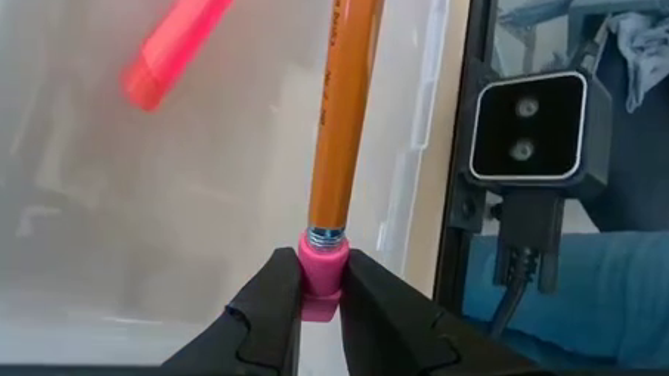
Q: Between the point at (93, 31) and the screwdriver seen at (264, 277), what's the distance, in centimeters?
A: no screwdriver visible
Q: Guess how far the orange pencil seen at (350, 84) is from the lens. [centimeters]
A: approximately 8.2 centimeters
